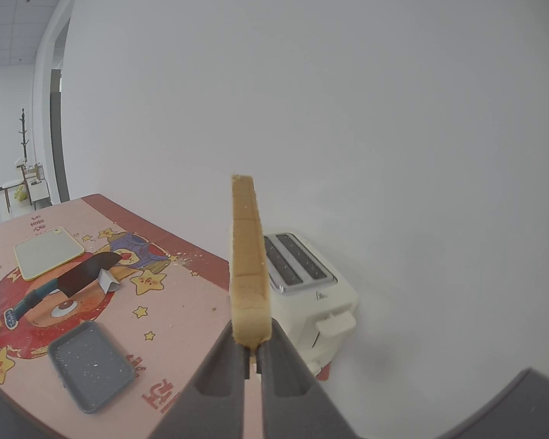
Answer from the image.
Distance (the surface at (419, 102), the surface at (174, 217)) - 67 cm
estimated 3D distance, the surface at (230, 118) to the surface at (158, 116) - 28 cm
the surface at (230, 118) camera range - 40 cm
